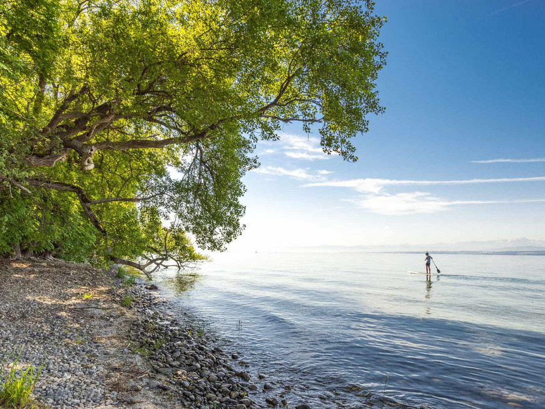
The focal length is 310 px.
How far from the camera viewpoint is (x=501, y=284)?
109 ft

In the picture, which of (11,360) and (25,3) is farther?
(25,3)

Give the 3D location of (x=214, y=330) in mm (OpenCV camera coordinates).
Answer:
(-2504, 5313, 12808)

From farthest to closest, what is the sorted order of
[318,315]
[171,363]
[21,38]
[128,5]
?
[318,315] > [128,5] > [21,38] > [171,363]

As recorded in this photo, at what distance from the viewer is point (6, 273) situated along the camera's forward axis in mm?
14937

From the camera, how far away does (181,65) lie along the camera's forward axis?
1120 cm

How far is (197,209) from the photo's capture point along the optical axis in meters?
15.2

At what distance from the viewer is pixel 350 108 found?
11.8 m

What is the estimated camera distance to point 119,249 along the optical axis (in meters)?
15.0

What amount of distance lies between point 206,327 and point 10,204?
10.4 m

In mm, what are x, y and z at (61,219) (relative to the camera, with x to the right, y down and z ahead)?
(-10260, 722, 14204)

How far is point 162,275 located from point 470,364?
96.2 ft

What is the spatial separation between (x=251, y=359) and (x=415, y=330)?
8.88 metres

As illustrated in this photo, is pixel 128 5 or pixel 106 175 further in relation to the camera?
pixel 106 175

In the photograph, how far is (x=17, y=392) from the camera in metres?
4.24

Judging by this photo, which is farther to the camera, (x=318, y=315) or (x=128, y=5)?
(x=318, y=315)

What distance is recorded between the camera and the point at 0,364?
18.2 feet

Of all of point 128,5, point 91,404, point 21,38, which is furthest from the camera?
point 128,5

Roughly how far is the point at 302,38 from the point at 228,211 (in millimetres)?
8100

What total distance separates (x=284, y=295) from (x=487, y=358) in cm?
1439

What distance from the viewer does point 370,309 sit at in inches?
764

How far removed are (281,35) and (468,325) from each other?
16115 millimetres

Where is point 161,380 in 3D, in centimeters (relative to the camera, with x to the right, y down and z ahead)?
(-256, 403, 687)
